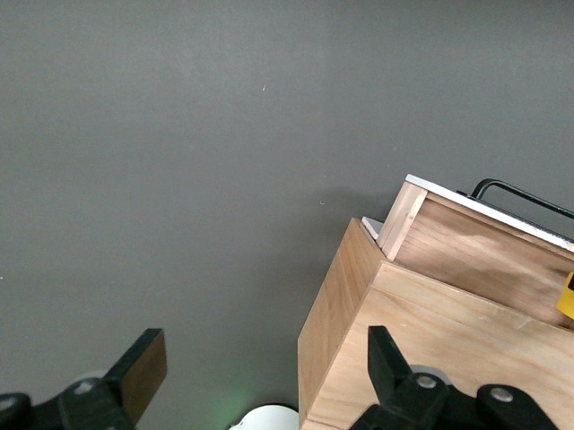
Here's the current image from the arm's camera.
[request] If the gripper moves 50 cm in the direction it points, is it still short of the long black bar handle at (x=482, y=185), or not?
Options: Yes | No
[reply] No
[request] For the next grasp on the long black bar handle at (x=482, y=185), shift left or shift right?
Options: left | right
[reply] right
